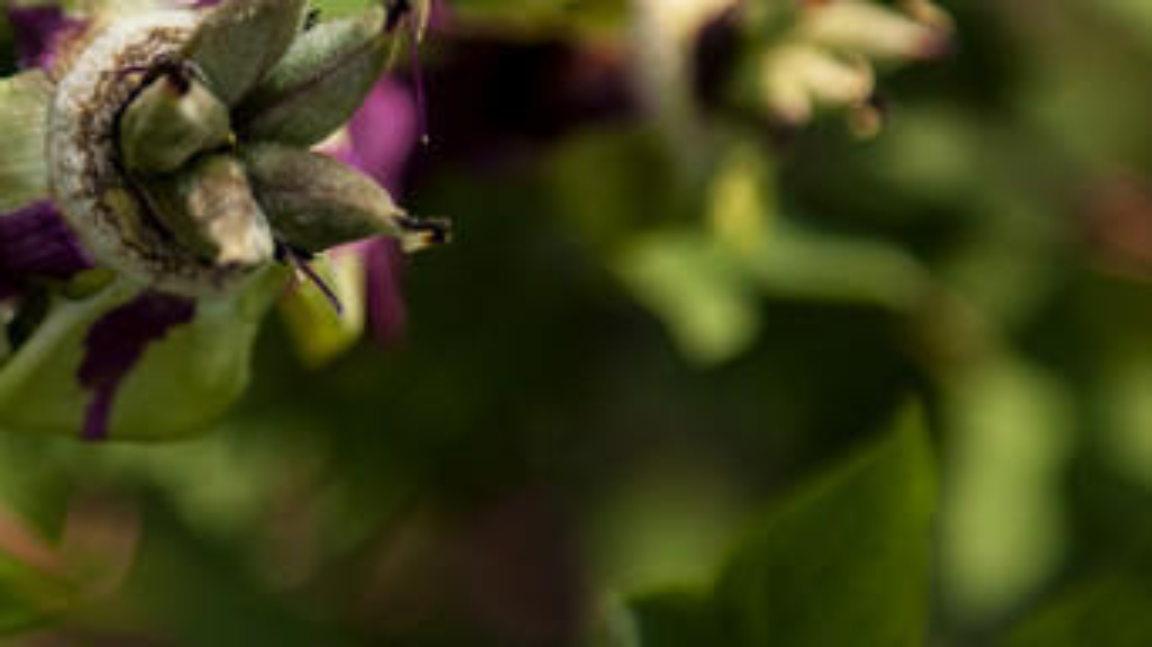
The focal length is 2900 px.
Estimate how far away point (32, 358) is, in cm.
33.3
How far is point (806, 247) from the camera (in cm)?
50.5
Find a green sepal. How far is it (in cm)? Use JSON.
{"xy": [153, 382], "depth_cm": 34.2}
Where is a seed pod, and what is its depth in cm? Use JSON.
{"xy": [328, 200], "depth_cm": 31.5}
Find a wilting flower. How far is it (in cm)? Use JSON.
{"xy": [72, 190], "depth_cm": 32.8}
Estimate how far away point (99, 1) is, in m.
0.341
